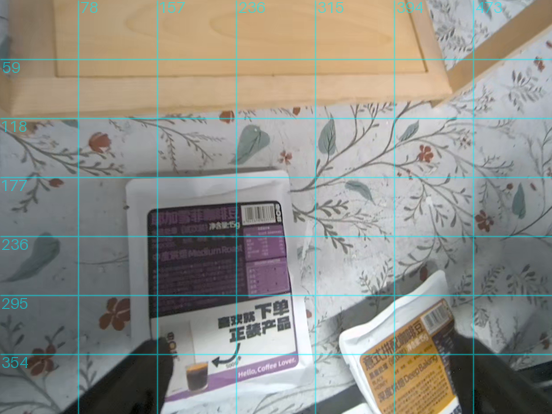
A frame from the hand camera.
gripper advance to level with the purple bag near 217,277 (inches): 2.6
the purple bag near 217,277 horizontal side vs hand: left
